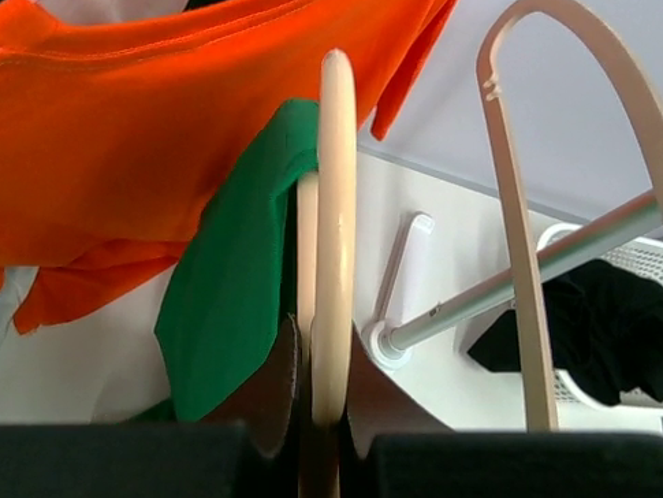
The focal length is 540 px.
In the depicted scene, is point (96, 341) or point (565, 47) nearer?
point (96, 341)

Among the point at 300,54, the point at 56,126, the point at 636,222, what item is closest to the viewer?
the point at 56,126

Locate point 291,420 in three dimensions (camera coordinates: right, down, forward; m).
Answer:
(-0.006, 0.026, 0.081)

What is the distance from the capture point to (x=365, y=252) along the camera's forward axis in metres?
0.664

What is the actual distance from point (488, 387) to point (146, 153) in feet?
1.642

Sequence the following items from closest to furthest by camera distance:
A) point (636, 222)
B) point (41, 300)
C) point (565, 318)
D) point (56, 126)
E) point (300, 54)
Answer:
point (56, 126), point (636, 222), point (300, 54), point (41, 300), point (565, 318)

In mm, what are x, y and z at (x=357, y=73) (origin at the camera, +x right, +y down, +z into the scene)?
(20, -138, 423)

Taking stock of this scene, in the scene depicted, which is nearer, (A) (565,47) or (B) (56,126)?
(B) (56,126)

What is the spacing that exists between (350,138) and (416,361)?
56.9 cm

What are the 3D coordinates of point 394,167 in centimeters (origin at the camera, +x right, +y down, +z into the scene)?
(8.6, -11.1, 73.7)

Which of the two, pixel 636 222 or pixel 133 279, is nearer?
pixel 636 222

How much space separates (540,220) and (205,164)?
579 mm

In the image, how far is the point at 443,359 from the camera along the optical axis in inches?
25.49

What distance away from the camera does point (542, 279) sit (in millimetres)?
387

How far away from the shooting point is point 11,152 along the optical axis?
0.260m

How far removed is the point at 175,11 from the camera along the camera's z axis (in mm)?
435

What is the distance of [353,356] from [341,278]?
3.1 cm

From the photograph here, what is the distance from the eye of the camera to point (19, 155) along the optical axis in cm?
26.6

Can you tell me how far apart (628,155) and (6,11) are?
0.734 meters

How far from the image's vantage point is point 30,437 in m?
0.034

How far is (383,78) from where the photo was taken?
0.429m

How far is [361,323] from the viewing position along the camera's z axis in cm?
61.9

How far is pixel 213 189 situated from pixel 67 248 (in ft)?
0.407
